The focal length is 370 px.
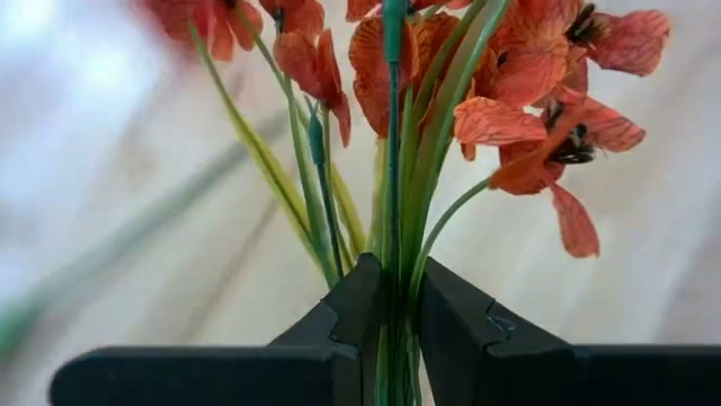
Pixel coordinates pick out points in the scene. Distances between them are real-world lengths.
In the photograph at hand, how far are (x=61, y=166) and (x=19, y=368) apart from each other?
12.7cm

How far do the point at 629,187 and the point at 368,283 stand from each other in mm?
239

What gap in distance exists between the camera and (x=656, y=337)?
22.1 centimetres

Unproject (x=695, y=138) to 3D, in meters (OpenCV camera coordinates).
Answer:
(0.230, -0.047, 0.250)

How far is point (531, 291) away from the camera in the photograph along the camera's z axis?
0.227 m

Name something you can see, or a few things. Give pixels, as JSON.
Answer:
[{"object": "blooms", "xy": [527, 98]}]

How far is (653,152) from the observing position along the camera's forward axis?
0.247 meters

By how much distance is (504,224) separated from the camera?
23.6 centimetres

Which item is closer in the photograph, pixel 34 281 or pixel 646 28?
pixel 646 28

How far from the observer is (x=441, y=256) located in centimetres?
23.2

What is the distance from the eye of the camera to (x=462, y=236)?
0.235m

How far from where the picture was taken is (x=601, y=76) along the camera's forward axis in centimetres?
26.0

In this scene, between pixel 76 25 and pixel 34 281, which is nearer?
pixel 34 281

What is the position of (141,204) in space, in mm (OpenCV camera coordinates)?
(-147, -1, 239)

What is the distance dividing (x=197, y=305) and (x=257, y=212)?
0.222 ft

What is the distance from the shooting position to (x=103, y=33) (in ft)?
0.877

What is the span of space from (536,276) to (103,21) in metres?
0.357

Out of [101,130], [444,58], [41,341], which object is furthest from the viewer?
[101,130]
